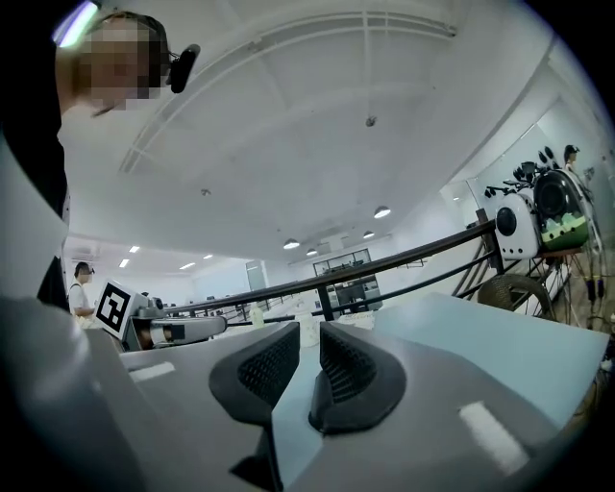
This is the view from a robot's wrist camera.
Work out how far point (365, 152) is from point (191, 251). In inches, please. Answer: 207.2 inches.
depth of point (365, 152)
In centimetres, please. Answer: 295.8 centimetres.
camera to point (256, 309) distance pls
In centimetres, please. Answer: 66.8 centimetres.
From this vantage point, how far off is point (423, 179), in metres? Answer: 2.845 metres.
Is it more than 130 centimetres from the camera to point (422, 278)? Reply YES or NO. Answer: YES.
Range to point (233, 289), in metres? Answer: 5.681 metres.
